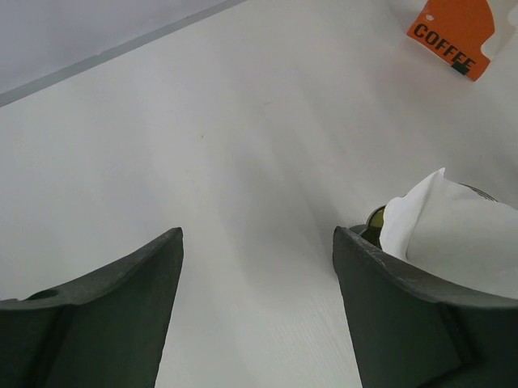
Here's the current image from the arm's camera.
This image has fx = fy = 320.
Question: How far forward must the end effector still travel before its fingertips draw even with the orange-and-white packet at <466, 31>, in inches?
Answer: Something like 13.7 inches.

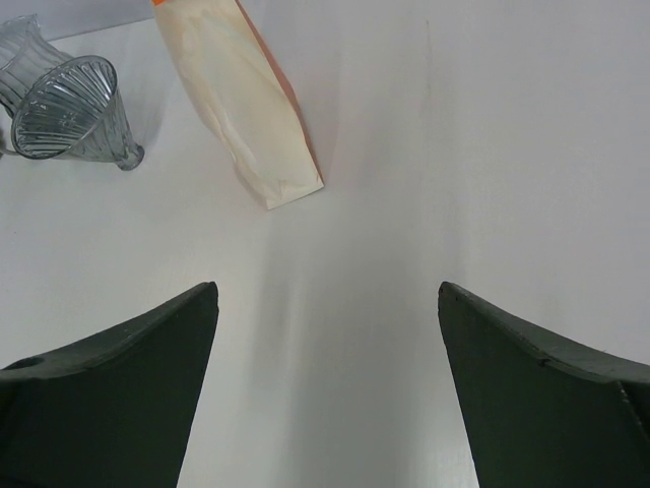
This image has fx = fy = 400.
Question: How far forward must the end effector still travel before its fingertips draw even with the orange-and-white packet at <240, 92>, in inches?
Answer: Something like 6.9 inches.

